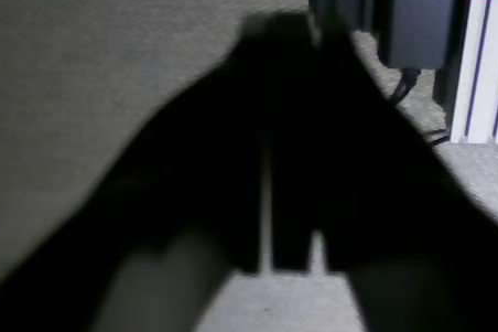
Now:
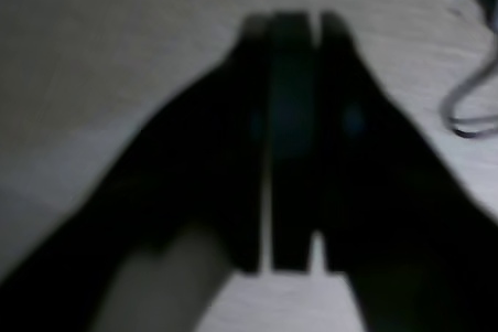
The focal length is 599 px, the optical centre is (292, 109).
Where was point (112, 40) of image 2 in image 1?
[32, 109]
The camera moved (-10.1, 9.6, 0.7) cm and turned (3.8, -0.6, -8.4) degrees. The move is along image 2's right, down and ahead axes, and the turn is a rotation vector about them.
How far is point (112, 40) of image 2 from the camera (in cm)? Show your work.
Same point in image 1: (32, 109)
Lens distortion: small
With the camera's turn undone = (32, 109) rotated by (-3.8, 0.6, 8.4) degrees = (39, 111)
Shift in x = 39 − 112 = -73 px
Pixels from centre = 39 − 292 = -253 px
Depth = (focal length × move right − pixels from centre × move ahead) ÷ shift = (599 × (-10.1) − (-253) × 0.7) ÷ (-73) = (-6049.9 − (-177.1)) ÷ (-73) = -5872.8 ÷ (-73) = 80.4 cm
